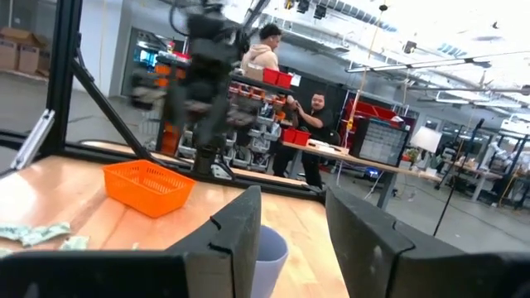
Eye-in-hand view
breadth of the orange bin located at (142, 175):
161 mm
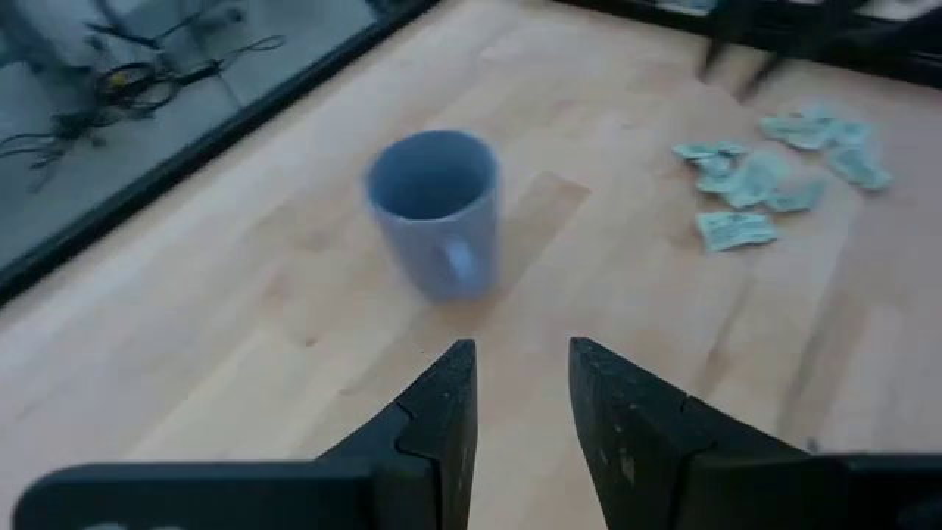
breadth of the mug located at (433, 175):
75 mm
